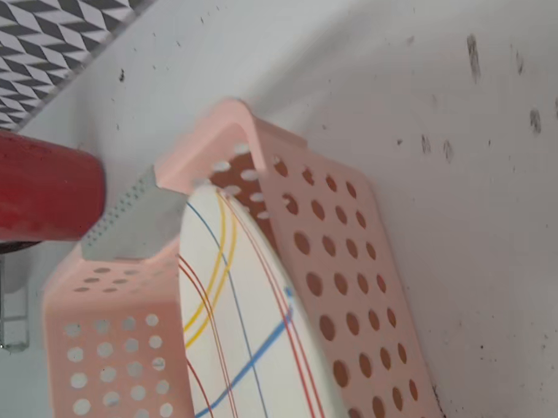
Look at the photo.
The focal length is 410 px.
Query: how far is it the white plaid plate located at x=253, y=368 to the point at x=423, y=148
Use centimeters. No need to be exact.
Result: 13 centimeters
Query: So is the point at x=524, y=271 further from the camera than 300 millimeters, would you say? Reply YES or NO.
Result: NO
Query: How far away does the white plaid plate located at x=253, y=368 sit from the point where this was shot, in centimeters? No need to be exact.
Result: 15 centimeters
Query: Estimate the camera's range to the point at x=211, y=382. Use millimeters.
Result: 189 millimeters
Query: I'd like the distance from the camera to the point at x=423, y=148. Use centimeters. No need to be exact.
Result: 20 centimeters
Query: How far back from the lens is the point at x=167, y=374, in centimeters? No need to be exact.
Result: 29 centimeters
